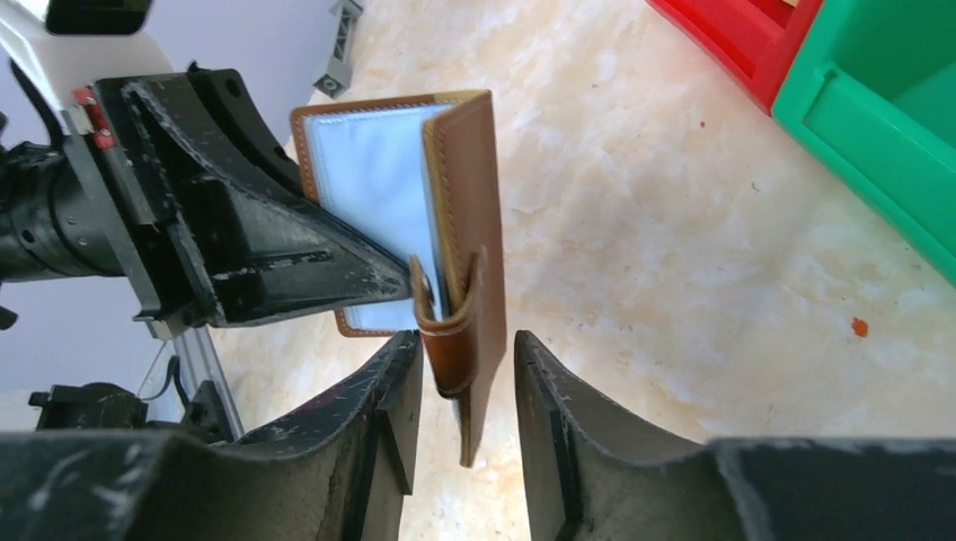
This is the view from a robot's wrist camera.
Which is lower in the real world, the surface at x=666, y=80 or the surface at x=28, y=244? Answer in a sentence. The surface at x=666, y=80 is lower.
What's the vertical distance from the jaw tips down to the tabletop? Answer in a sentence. The tips are 116mm up.
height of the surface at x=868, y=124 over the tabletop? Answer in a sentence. Its height is 44mm.
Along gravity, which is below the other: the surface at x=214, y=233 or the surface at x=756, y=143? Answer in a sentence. The surface at x=756, y=143 is lower.
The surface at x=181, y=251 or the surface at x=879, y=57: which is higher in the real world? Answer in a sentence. It's the surface at x=181, y=251.
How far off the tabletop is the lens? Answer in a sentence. It's 221mm up.
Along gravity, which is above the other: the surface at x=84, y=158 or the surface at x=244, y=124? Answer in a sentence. It's the surface at x=84, y=158.
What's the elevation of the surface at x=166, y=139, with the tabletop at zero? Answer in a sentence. It's 191mm up.
